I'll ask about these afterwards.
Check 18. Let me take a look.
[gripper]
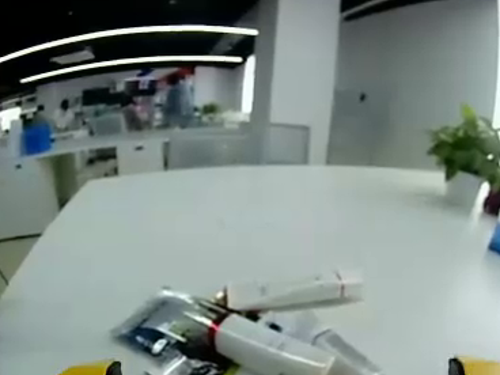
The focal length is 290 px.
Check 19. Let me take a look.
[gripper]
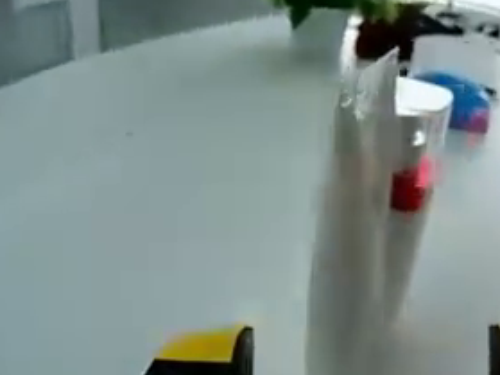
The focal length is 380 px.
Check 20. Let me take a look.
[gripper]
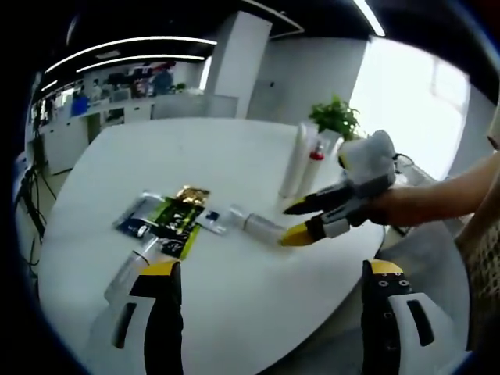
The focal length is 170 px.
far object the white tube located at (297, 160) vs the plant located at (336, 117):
the plant
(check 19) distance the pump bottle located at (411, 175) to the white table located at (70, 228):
31.5 centimeters
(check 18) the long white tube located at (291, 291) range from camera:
35.7 centimeters
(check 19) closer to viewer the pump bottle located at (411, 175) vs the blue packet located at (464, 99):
the pump bottle
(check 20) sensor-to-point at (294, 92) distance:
255.7 centimeters
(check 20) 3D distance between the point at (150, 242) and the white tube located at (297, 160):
28.7 centimeters
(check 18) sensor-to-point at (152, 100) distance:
465.1 centimeters
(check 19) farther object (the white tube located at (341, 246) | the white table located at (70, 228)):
the white table
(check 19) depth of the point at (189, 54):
91.1 centimeters
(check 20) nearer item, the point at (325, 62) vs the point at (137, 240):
the point at (137, 240)
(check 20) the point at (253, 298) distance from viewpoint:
18.4 centimeters
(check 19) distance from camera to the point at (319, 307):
13.7 centimeters
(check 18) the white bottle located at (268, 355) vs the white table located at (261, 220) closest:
the white bottle
